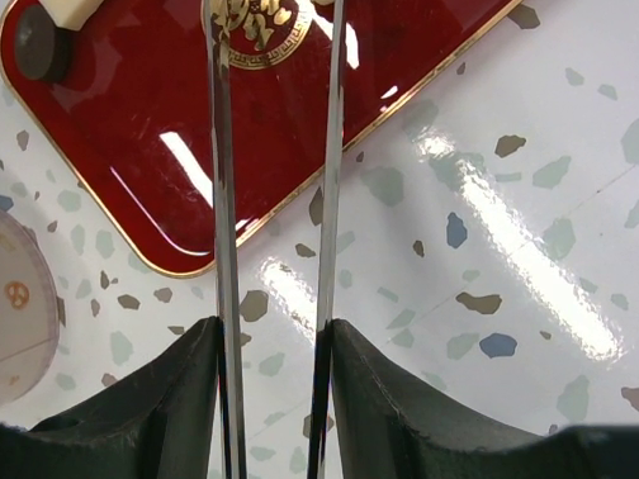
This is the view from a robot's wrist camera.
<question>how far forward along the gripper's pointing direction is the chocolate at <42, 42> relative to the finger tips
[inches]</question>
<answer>around 6.4 inches</answer>
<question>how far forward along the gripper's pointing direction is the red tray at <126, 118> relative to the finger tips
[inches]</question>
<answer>around 5.7 inches</answer>
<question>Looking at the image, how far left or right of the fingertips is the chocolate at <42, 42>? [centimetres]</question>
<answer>left 11.6 centimetres</answer>
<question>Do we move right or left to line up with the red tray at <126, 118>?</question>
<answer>left</answer>
